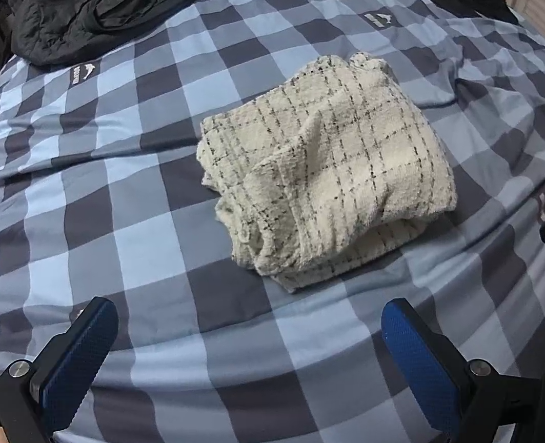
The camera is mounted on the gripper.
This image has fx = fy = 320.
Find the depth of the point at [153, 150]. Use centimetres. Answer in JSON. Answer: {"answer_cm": 43.2}
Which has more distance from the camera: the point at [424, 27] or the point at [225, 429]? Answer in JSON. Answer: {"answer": "point at [424, 27]"}
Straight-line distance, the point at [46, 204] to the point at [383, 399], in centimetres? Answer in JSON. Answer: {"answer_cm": 53.3}
